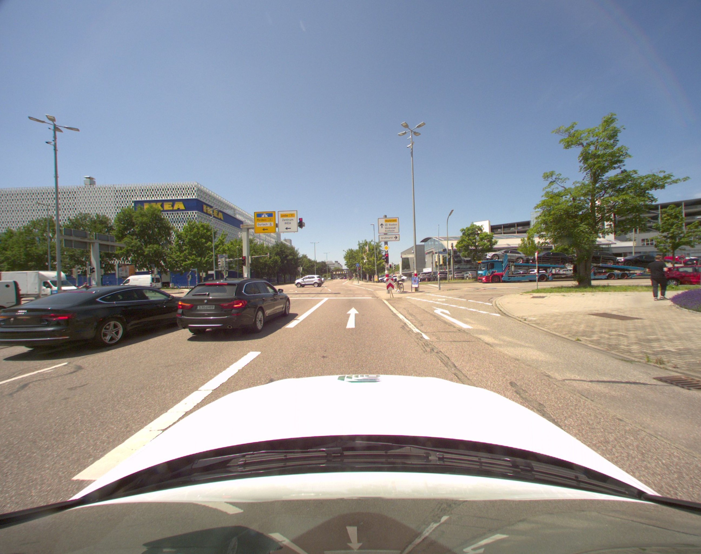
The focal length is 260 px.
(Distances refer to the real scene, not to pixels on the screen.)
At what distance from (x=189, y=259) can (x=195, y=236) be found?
5.19 m

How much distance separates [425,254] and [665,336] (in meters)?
74.0

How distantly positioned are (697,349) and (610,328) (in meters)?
2.02

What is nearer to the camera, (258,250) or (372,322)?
(372,322)

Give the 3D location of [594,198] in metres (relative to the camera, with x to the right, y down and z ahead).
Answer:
(16.41, -5.20, 17.98)

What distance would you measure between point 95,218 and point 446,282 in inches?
3711

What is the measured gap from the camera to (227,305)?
233 inches

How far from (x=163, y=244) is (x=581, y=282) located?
235 feet

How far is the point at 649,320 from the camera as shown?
24.5 feet

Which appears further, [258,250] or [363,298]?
[258,250]

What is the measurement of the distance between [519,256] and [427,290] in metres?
16.7

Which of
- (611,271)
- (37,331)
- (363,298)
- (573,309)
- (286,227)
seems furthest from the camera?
(611,271)

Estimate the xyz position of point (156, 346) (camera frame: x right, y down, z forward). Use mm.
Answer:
(-4389, 1552, 5789)

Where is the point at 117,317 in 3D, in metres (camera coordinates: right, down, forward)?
(-5.79, 1.02, 6.39)

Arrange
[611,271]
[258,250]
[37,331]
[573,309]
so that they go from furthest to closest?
[258,250] → [611,271] → [573,309] → [37,331]

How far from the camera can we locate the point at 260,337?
21.5 feet

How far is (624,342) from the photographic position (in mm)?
5893

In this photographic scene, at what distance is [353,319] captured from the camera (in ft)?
30.5

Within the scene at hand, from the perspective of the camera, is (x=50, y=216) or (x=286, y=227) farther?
(x=50, y=216)

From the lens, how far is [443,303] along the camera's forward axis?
1409 centimetres

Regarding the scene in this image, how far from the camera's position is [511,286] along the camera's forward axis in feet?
84.5

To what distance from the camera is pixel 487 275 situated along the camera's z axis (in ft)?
105

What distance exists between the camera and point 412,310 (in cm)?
1155
